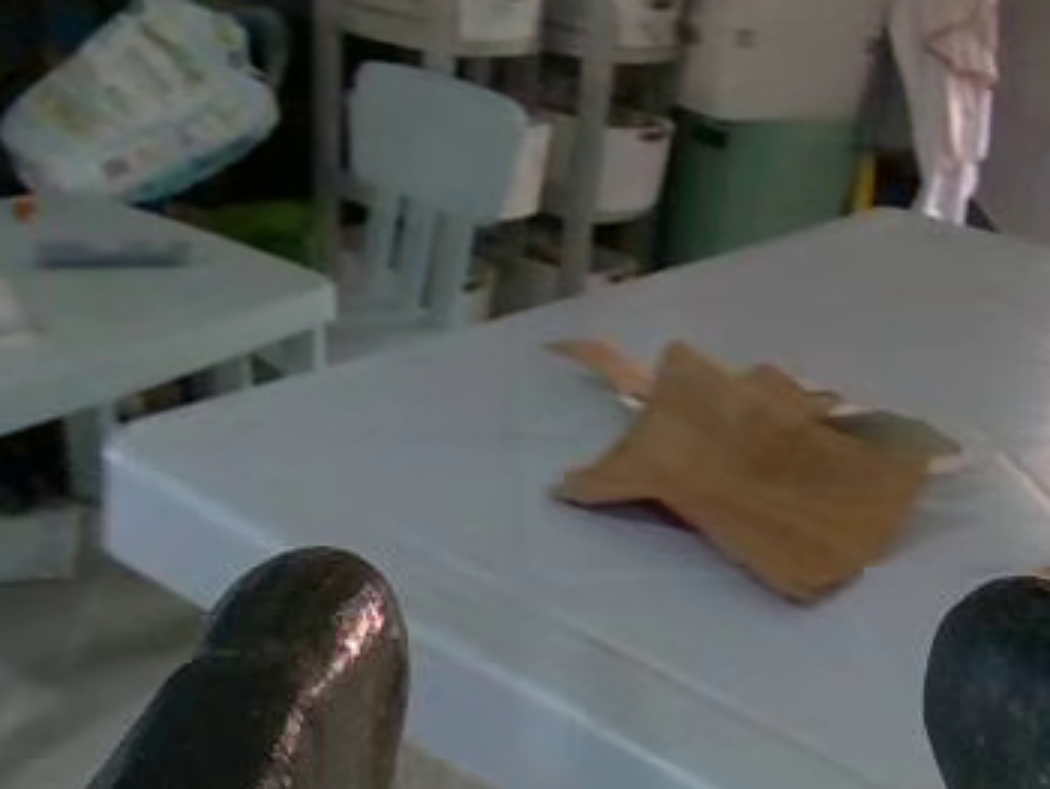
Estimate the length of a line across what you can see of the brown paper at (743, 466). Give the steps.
Real size ≈ 10.6 cm
Endpoints: (636, 419), (897, 533)
Apparent size = √((897 − 636)² + (533 − 419)²) = 285 px
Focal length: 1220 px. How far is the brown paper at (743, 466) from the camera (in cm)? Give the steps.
Distance from the camera = focal length × real size / apparent size = 1220 × 10.6 / 285 = 45.4 cm
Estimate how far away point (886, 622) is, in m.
0.395
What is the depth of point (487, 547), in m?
0.405
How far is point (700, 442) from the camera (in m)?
0.453
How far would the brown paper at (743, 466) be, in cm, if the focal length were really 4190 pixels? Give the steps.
Distance from the camera = focal length × real size / apparent size = 4190 × 10.6 / 285 = 155.8 cm
